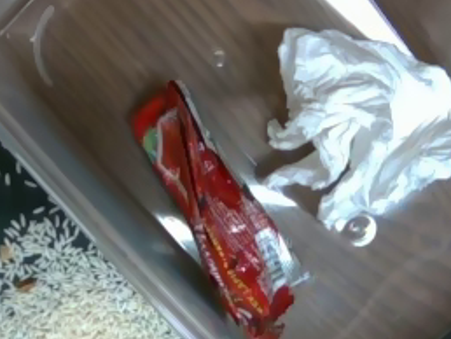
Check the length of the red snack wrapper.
0.13 meters.
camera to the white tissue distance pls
0.26 meters.
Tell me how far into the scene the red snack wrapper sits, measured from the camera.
0.28 meters.
